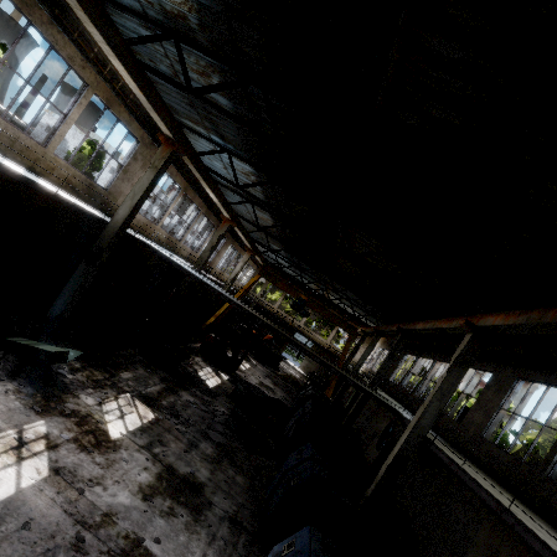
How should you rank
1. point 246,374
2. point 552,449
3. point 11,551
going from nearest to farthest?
point 11,551 < point 552,449 < point 246,374

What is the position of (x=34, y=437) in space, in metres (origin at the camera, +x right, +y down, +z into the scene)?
(-4.84, 3.15, 7.58)

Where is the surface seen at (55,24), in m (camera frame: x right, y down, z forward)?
(-6.42, -7.25, 11.32)

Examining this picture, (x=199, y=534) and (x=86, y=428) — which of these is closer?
(x=199, y=534)

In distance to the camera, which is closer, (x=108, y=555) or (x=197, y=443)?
(x=108, y=555)

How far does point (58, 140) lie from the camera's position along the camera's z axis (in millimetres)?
13605

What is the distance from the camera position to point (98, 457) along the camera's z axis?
830 cm

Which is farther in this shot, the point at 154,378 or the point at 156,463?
the point at 154,378

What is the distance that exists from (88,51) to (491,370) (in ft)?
63.5

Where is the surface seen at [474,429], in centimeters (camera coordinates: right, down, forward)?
(751, 587, 1544)

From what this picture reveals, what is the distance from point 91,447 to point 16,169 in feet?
24.2

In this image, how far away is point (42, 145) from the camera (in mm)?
13218

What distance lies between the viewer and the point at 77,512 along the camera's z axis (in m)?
6.54

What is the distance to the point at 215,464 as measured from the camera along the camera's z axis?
1139cm

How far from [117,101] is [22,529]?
46.6 feet

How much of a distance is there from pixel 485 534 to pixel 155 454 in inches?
377

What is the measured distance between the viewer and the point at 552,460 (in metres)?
10.8

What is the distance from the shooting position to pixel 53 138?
1337cm

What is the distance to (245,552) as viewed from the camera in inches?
331

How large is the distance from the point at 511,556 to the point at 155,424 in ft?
32.6

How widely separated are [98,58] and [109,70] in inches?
25.9

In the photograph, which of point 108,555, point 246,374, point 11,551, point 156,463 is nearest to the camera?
point 11,551

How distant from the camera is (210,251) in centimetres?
2413
